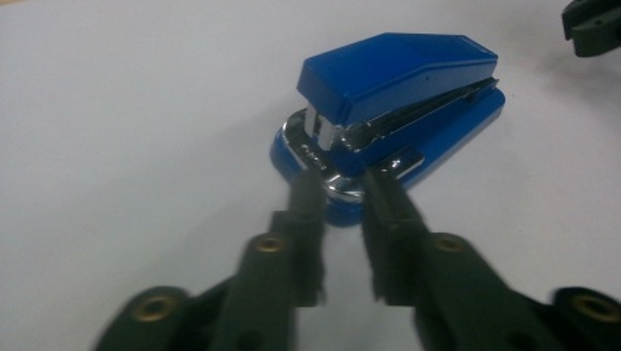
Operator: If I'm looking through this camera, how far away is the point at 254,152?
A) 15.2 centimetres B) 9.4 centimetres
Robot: A) 15.2 centimetres
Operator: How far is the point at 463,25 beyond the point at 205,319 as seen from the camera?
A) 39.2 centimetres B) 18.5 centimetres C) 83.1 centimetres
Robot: B) 18.5 centimetres
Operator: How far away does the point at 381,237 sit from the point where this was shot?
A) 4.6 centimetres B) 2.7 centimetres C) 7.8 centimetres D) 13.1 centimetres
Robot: C) 7.8 centimetres
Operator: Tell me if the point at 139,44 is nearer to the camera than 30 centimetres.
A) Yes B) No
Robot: A) Yes
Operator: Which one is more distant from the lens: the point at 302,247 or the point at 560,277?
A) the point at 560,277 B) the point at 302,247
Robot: A) the point at 560,277
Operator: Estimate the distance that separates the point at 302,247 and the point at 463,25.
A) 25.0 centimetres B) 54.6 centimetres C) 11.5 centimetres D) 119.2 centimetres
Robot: A) 25.0 centimetres
